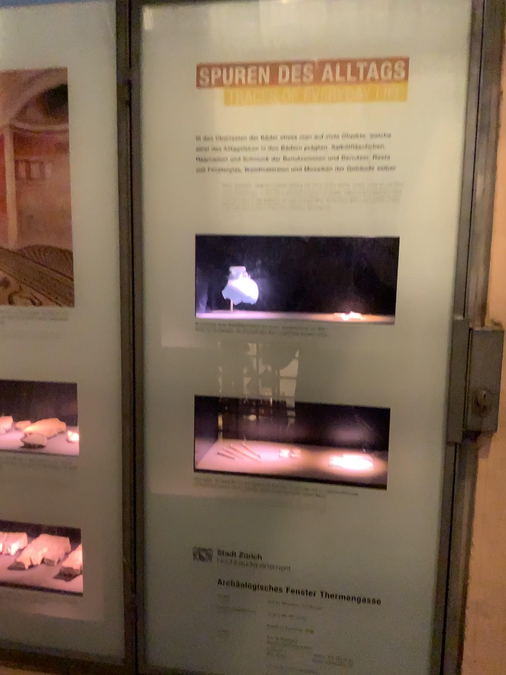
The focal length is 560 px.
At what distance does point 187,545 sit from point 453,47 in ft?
3.32

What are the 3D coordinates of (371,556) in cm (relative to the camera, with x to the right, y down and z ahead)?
(22, 42, 104)

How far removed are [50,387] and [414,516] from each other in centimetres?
86

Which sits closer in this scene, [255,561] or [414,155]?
[414,155]

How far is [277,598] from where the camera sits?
3.56 ft

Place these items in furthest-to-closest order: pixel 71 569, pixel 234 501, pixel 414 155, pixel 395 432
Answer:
pixel 71 569
pixel 234 501
pixel 395 432
pixel 414 155

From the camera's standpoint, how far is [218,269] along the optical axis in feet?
3.94

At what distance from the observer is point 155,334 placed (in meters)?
1.06

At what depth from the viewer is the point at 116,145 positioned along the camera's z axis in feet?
3.40

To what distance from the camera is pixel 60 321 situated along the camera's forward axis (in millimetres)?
1110

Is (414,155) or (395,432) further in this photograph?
(395,432)

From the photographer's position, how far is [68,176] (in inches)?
41.9

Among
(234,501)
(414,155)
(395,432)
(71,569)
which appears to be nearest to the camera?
(414,155)

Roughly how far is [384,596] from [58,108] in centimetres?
110

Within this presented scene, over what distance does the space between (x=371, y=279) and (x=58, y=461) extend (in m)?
0.72

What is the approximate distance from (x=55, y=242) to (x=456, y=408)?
0.80m

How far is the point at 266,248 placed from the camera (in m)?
1.01

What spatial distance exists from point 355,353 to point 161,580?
0.60 meters

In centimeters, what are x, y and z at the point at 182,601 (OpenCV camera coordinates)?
(-14, 54, 112)

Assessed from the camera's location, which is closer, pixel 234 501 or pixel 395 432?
pixel 395 432

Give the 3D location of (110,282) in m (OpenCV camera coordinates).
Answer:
(-0.27, -0.09, 1.08)

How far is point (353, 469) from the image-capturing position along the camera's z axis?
1.10 meters

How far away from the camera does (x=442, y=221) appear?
3.11 ft
